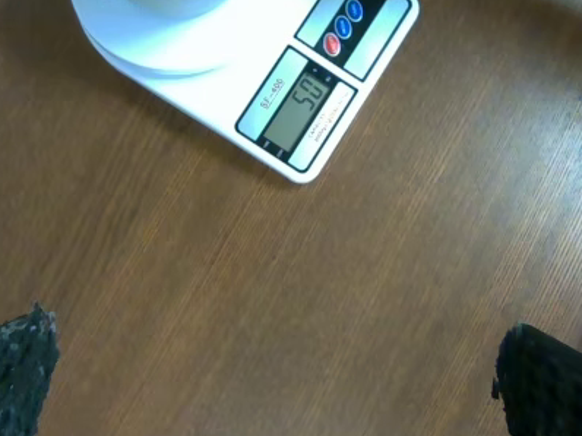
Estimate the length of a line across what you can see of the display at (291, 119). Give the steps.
Actual span ≈ 5.1 cm
Endpoints: (276, 143), (318, 79)
Span in pixels = √((318 - 276)² + (143 - 79)²) = 77 px
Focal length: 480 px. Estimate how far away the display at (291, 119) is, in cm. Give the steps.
Depth = focal length × actual span / span in pixels = 480 × 5.1 / 77 = 31.8 cm
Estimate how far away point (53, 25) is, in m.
0.345
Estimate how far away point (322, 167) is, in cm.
32.6
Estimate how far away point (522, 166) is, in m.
0.324
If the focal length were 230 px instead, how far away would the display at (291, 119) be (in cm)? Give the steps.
Depth = focal length × actual span / span in pixels = 230 × 5.1 / 77 = 15.2 cm
